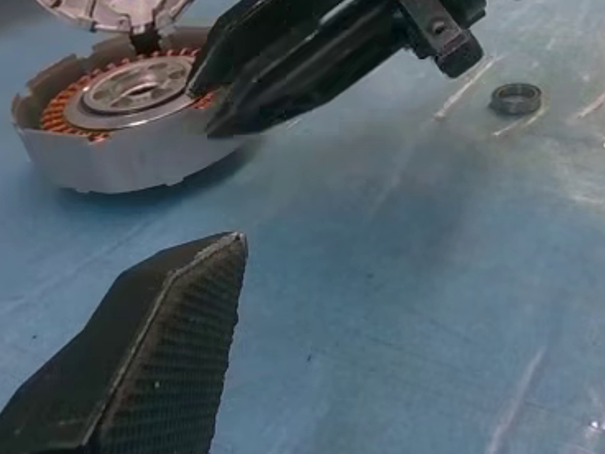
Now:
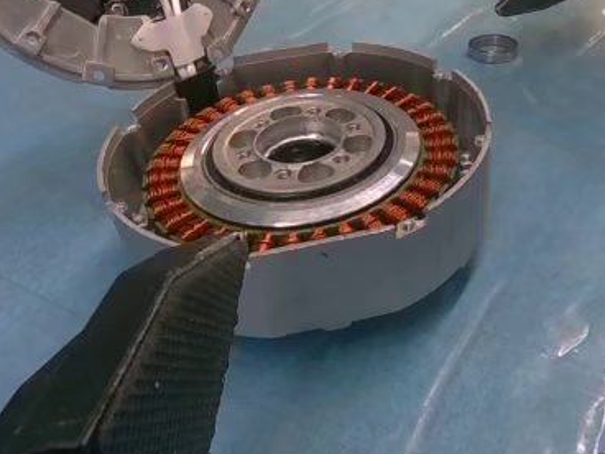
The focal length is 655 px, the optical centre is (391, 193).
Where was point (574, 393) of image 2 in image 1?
out of view
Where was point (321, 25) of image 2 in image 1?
hidden
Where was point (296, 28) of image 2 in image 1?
hidden
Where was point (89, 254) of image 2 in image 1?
hidden
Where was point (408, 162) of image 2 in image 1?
moved
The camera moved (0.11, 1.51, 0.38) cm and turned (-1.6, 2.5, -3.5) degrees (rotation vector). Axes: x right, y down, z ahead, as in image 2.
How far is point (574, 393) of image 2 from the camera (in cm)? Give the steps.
Same point in image 1: out of view, so can't triangulate
Estimated depth ~ 13.8 cm
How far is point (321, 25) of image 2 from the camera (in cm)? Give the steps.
Same point in image 1: hidden, so can't triangulate
Estimated depth ~ 29.9 cm
